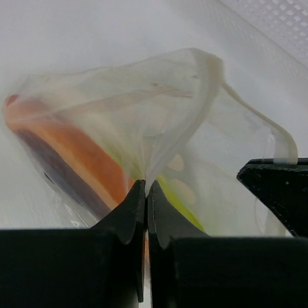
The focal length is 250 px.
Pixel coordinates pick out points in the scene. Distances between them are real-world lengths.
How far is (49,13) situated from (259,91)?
293 millimetres

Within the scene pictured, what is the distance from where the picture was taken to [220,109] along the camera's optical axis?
339mm

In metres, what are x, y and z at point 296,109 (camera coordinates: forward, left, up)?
(0.363, -0.204, 0.064)

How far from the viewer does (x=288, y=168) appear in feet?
0.448

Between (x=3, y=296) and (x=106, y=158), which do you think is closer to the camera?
(x=3, y=296)

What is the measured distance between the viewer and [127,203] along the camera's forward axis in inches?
4.23

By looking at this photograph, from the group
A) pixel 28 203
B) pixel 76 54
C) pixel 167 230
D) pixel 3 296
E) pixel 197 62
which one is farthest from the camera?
pixel 197 62

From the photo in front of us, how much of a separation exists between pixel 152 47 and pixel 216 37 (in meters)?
0.092

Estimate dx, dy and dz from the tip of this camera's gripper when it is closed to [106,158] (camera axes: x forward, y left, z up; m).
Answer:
(0.138, 0.050, 0.015)

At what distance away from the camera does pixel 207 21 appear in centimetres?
34.4

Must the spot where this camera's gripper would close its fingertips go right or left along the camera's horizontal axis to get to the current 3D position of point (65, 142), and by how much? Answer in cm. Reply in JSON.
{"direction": "left", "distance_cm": 9.6}

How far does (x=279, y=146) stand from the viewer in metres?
0.354

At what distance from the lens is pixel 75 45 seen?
0.303 metres

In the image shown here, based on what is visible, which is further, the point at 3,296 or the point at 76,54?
the point at 76,54

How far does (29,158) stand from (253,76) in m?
0.310

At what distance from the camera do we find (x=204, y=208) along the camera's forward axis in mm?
331

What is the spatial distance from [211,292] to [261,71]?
380mm

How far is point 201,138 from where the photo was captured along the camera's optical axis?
0.332 m

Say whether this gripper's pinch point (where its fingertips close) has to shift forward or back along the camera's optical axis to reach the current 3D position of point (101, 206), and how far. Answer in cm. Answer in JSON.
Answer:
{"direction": "forward", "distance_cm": 14.1}

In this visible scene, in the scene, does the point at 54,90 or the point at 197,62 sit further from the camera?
the point at 197,62

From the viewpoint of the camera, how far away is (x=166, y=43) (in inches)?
12.95

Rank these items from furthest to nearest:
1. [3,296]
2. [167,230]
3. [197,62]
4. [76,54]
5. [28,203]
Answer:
[197,62] → [76,54] → [28,203] → [167,230] → [3,296]

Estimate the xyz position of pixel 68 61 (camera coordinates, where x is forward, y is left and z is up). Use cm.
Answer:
(30.0, 10.4, 11.2)

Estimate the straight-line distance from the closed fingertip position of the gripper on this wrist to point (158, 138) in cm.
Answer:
17.5

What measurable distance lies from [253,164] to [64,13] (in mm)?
291

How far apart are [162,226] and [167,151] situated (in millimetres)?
241

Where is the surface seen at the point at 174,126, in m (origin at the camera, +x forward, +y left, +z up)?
(0.326, -0.027, 0.036)
